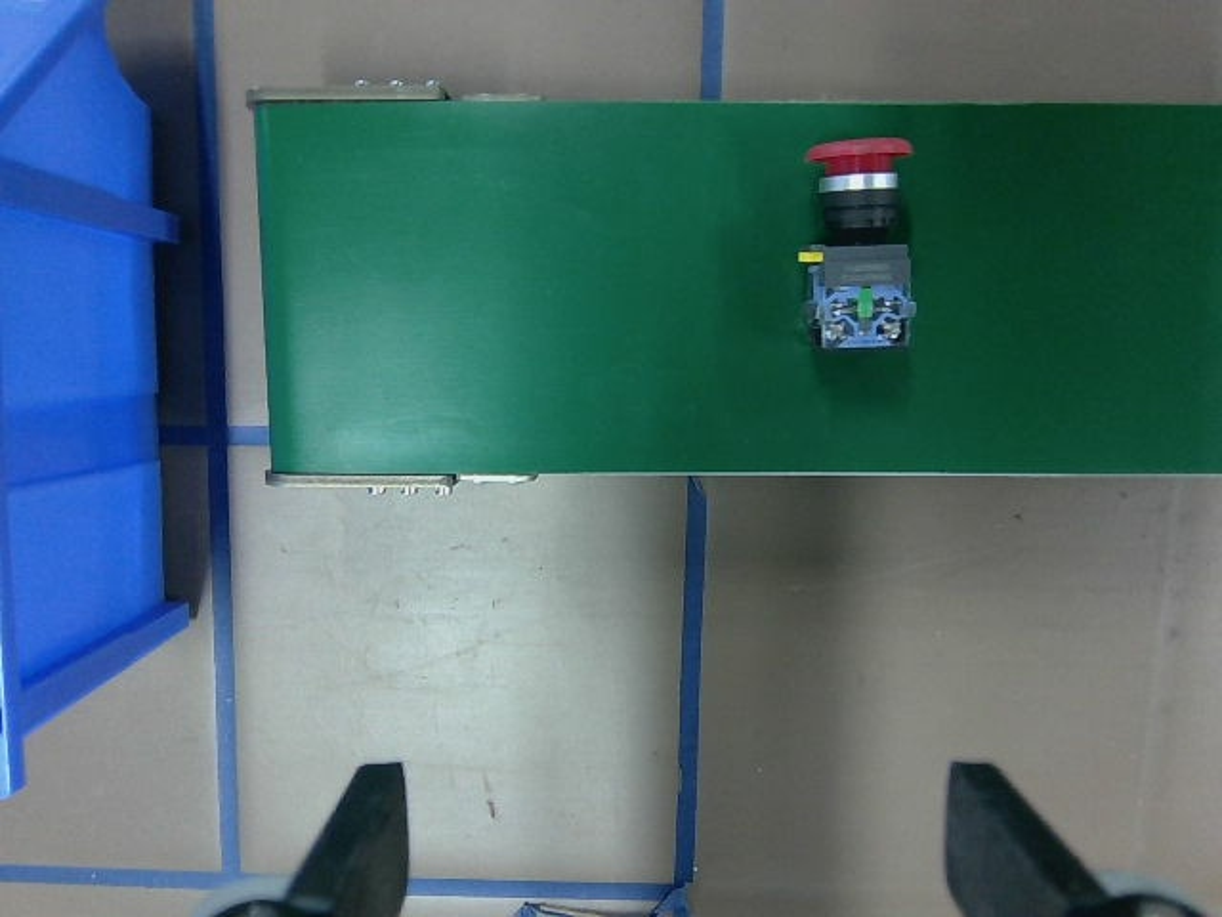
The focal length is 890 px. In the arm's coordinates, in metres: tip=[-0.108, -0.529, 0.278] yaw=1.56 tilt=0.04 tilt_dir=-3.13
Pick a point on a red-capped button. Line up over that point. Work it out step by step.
Red-capped button: pixel (871, 153)
Going straight down, the gripper lands at: (646, 533)
Offset right in the picture ≈ 0.089 m
Offset up in the picture ≈ 0.161 m
Picture right, in the arm's axes = (cos(yaw), sin(yaw)) = (cos(1.56), sin(1.56)) = (0.011, 1.000)
Picture up, in the arm's axes = (-sin(yaw), cos(yaw)) = (-1.000, 0.011)
Move = offset right × picture right + offset up × picture up = 0.089 × (0.011, 1.000) + 0.161 × (-1.000, 0.011) = (-0.160, 0.091) m
Goal = tip + move = (-0.108, -0.529) + (-0.160, 0.091) = (-0.268, -0.438) m
Length of the move = √((-0.160)² + 0.091²) = 0.184 m
Lined up before the move (within 0.02 m)? 0.184 ≥ 0.02, so no
